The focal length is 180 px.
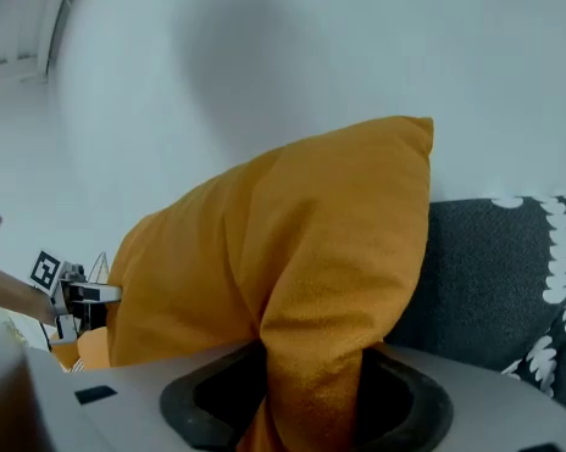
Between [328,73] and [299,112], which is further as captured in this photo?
[299,112]

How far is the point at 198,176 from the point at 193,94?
0.512 feet

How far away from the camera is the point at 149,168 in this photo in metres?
0.444

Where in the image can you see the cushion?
[297, 257]

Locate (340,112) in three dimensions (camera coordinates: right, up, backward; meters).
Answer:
(0.069, 0.145, -0.210)

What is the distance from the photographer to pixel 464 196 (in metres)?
0.171

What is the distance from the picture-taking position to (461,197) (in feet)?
0.568

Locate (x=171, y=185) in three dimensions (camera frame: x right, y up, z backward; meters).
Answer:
(-0.272, 0.101, -0.424)

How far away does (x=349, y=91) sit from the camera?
195 millimetres

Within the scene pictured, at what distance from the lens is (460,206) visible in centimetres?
16.1

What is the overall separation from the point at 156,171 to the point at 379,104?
0.499m

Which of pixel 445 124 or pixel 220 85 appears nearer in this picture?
pixel 445 124

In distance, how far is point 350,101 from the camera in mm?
199

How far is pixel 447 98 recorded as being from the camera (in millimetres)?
143

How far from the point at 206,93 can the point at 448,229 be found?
1.349 feet

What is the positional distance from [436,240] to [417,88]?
180 millimetres

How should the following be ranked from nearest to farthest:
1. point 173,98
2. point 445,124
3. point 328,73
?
point 445,124, point 328,73, point 173,98

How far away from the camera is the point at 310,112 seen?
0.745 feet
